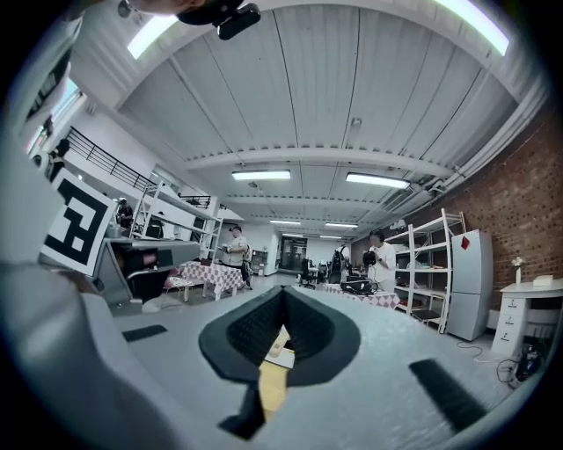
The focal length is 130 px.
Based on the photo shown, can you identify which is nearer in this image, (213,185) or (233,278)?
(233,278)

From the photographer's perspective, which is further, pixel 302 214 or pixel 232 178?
pixel 302 214

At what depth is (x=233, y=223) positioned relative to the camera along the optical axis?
6292 mm

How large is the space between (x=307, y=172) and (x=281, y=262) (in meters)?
4.346

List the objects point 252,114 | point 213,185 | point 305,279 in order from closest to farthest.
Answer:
point 252,114 < point 213,185 < point 305,279

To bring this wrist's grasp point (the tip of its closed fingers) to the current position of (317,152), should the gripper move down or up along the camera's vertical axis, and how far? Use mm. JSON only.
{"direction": "up", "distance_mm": 1146}

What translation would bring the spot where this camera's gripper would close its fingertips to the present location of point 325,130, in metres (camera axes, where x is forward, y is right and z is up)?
(1.548, 0.610, 1.358)

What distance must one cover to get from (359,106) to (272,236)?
5267mm

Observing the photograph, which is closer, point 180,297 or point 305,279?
point 180,297

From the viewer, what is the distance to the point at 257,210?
5234 mm

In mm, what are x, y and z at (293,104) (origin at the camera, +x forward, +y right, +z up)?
(1343, 126, 1463)

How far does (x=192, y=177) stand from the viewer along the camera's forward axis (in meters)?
3.067

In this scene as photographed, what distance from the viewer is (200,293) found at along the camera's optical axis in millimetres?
2387

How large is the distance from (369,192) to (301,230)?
10.377 feet

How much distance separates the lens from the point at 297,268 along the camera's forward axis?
5.696 metres

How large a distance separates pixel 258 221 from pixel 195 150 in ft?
12.365

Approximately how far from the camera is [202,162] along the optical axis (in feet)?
7.925

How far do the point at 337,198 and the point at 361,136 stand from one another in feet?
6.814

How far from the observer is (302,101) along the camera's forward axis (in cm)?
128.8

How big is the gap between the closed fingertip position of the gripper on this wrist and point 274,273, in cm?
650.4

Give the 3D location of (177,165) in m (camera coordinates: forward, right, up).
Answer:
(2.579, -2.582, 1.337)

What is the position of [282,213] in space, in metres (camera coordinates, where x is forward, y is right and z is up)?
(5.167, -0.020, 0.290)

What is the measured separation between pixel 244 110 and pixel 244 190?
2522mm

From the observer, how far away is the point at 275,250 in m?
6.042

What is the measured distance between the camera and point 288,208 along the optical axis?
468.2cm

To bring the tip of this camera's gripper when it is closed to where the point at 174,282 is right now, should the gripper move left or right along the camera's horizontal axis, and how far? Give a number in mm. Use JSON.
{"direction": "left", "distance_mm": 1578}

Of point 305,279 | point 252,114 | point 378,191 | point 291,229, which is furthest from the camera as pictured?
point 291,229
